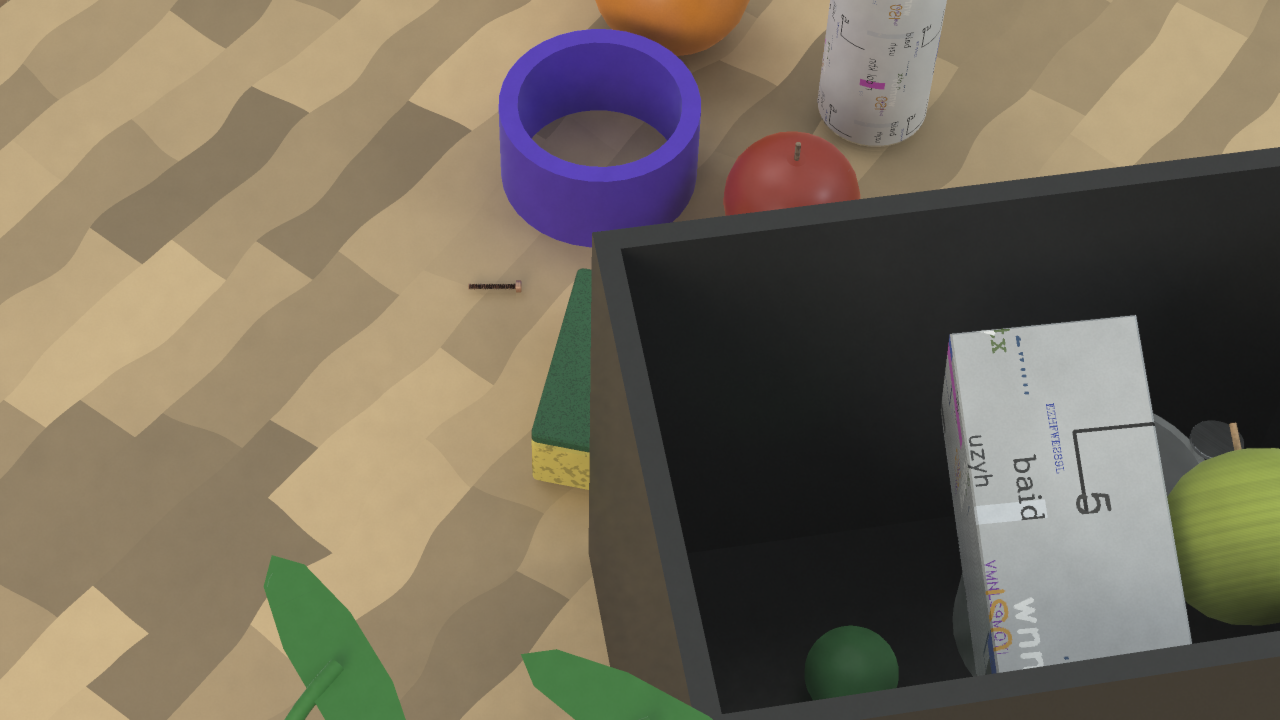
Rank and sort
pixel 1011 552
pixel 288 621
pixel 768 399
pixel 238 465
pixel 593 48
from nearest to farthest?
pixel 288 621 → pixel 1011 552 → pixel 768 399 → pixel 238 465 → pixel 593 48

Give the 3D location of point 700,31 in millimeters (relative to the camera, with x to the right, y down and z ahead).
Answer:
(29, -157, 1142)

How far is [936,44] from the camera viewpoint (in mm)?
1107

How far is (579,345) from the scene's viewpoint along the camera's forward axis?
3.391 ft

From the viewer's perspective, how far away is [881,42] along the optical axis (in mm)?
1086

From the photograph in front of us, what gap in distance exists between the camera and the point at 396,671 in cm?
98.1

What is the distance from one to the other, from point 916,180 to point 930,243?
282 millimetres

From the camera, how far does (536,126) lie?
3.762ft

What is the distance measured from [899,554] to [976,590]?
0.575ft

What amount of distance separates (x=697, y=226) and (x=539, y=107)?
0.316 metres

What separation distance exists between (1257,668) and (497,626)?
0.353 meters

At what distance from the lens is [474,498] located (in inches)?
40.57

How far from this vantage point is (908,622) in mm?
997

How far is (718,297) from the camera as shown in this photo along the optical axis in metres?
0.866

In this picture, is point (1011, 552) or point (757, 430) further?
point (757, 430)

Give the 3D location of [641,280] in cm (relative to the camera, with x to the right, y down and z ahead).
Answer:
(0.1, -2.8, 85.0)

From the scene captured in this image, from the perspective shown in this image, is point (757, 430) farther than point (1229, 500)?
Yes
